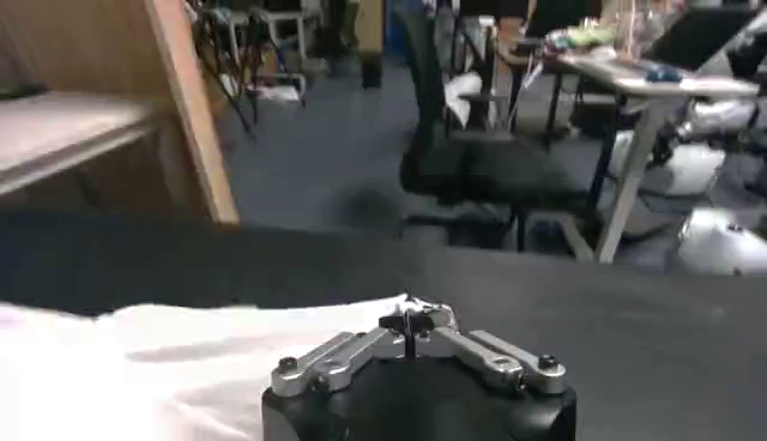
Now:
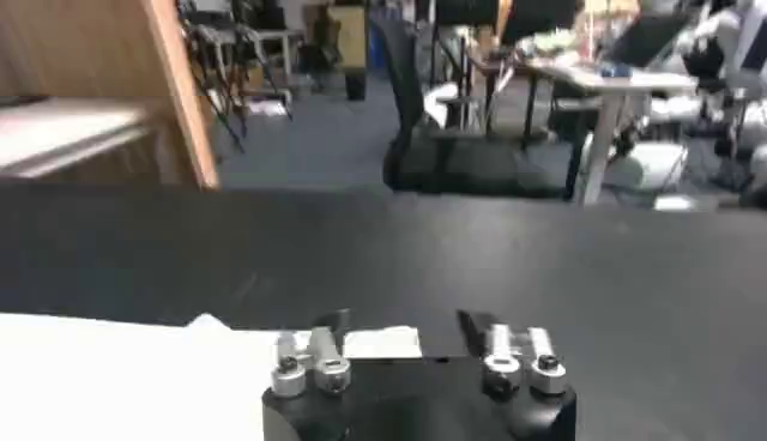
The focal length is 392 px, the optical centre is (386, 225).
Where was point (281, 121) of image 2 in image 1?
[294, 108]
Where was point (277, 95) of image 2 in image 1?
[290, 80]
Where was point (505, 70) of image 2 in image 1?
[533, 64]
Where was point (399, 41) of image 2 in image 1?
[423, 35]
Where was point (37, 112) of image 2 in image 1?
[36, 107]
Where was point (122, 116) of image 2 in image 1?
[123, 115]
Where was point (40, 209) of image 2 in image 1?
[4, 248]
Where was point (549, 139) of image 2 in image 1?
[572, 135]
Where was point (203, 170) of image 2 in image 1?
[208, 174]
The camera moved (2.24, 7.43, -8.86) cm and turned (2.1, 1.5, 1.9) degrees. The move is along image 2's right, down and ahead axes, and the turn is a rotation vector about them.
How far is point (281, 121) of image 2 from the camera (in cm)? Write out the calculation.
Match in image 1: (294, 108)
Lens distortion: small
Corrected for the turn = (294, 108) rotated by (-2.1, -1.5, -1.9) degrees = (280, 126)
Shift in y = 126 - 121 = 5 px, too small to triangulate
Estimated depth ≈ 425.5 cm
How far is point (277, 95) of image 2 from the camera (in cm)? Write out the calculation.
Match in image 1: (290, 80)
Lens distortion: small
Corrected for the turn = (290, 80) rotated by (-2.1, -1.5, -1.9) degrees = (276, 99)
Shift in y = 99 - 95 = 4 px, too small to triangulate
Estimated depth ≈ 483.5 cm
